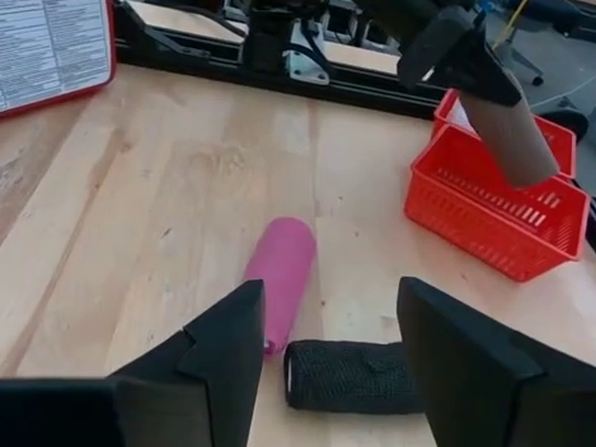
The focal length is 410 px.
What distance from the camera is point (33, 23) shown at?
346 millimetres

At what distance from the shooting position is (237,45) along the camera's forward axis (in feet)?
1.77

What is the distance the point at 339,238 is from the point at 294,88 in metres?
0.24

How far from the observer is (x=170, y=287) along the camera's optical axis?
294mm

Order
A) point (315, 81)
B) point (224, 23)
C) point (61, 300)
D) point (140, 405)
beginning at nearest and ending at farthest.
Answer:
1. point (140, 405)
2. point (61, 300)
3. point (315, 81)
4. point (224, 23)

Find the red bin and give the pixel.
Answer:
(497, 211)

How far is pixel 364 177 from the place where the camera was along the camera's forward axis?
435 mm

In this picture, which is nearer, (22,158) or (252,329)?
(252,329)

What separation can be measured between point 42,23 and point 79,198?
161 millimetres

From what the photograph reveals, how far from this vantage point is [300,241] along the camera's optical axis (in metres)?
0.31

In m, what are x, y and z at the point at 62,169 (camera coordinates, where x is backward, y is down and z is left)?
(-0.350, -0.047, 0.203)

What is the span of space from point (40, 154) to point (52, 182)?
0.04m

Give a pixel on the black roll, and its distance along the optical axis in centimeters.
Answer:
(352,373), 24.2 centimeters

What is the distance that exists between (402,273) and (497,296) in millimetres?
88

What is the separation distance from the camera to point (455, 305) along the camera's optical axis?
0.09m

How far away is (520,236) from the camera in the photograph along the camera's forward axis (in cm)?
34.2

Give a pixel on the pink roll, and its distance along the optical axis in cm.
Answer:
(282, 280), 28.0 cm

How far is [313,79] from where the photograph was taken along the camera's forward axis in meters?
0.52

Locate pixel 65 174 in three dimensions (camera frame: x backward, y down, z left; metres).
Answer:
(-0.347, -0.042, 0.199)

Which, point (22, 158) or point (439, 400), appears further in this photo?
point (22, 158)
